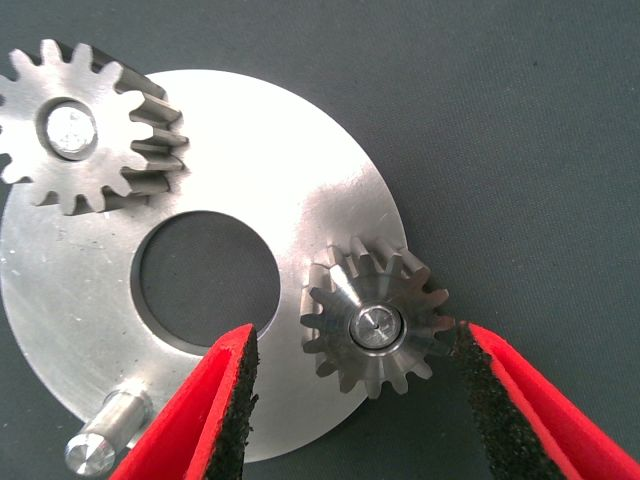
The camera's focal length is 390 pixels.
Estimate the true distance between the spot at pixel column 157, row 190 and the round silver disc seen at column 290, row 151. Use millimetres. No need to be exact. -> 41 mm
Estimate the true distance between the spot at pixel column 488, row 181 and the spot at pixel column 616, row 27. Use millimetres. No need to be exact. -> 62 mm
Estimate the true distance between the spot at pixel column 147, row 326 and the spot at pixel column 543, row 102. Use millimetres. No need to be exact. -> 153 mm
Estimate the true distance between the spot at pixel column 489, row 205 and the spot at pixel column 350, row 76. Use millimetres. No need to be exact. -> 64 mm
